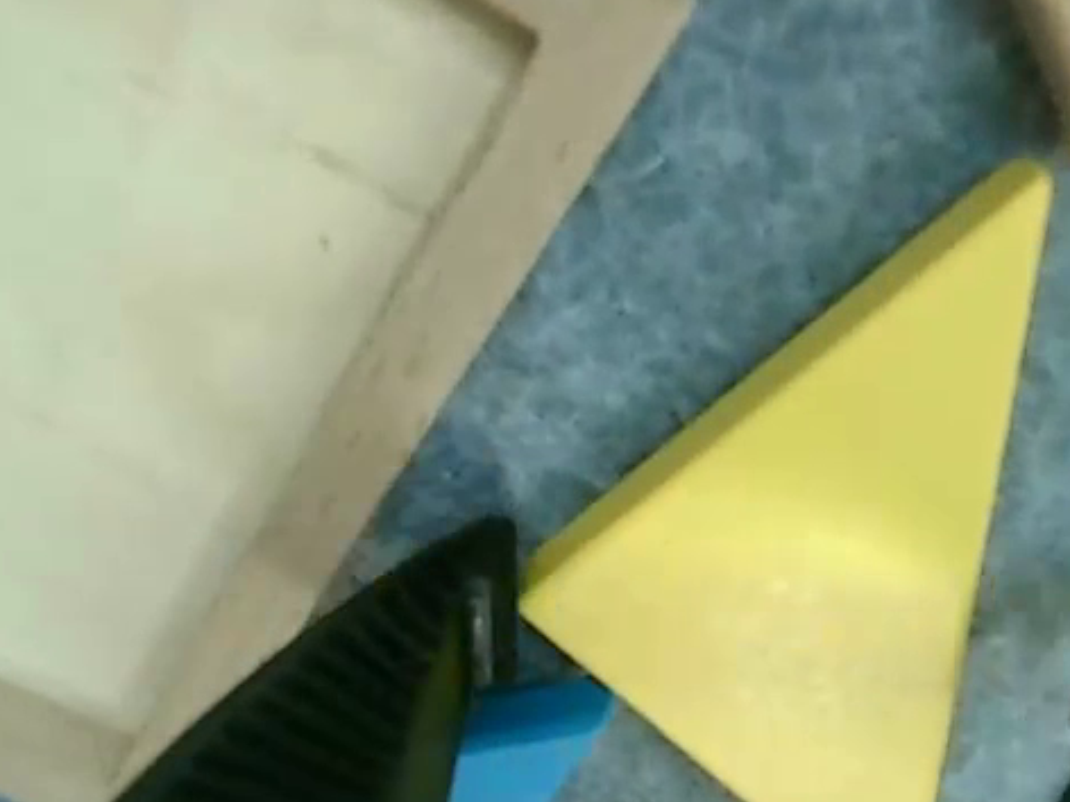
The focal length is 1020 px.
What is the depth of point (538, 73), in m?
0.087
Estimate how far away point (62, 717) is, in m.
0.125
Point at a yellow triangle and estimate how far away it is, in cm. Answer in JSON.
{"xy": [830, 517], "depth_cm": 10.6}
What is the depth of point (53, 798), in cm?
12.4
